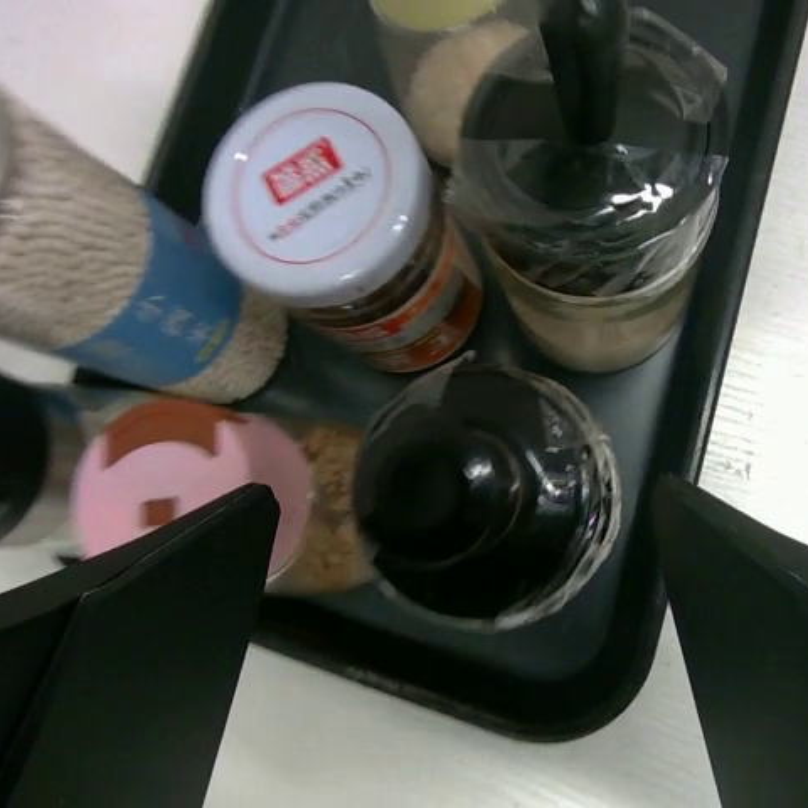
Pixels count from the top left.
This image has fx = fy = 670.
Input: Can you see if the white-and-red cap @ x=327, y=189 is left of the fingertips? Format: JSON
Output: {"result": true}
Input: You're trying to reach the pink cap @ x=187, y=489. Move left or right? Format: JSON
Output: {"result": "left"}
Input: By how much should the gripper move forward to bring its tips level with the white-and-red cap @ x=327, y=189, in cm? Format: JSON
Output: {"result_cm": 7.5}
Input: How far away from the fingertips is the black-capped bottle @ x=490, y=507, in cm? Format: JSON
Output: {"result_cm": 2.4}
